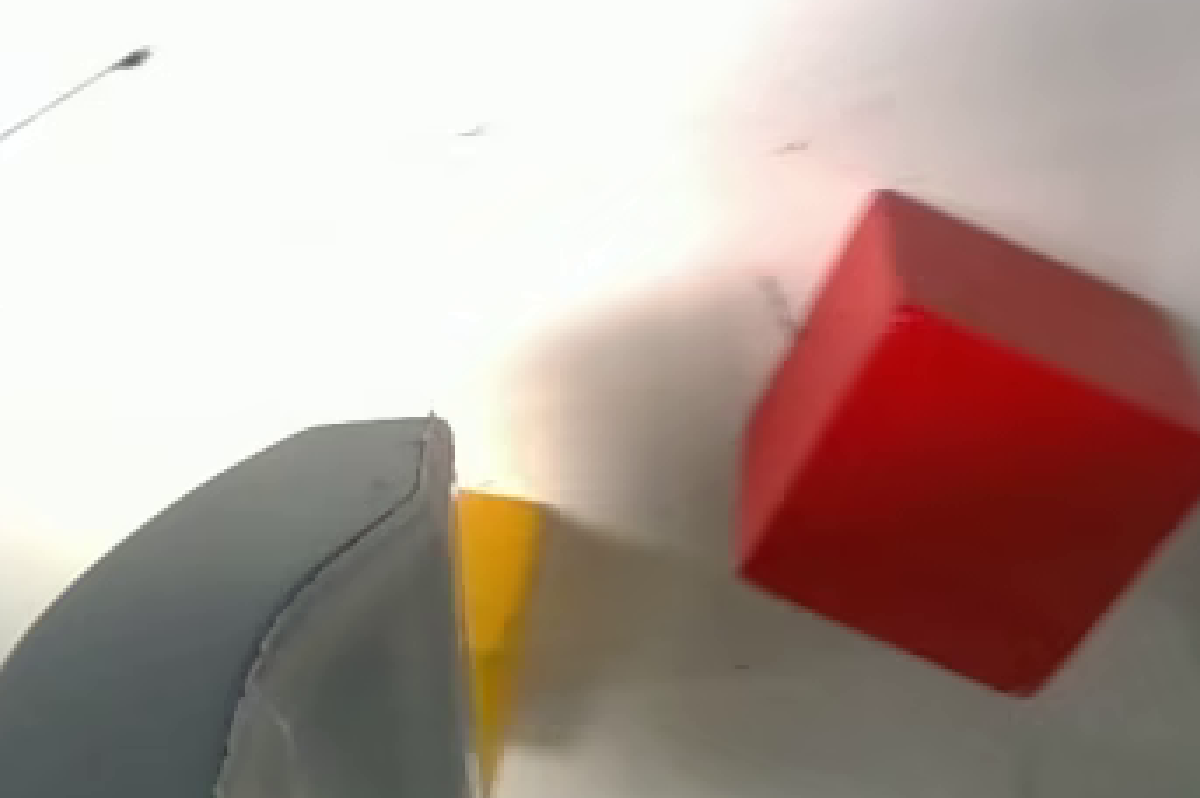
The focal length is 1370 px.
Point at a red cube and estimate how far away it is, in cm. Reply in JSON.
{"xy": [981, 435], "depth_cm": 14.9}
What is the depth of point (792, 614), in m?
0.21
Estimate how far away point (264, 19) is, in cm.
18.1
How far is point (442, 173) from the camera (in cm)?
18.7
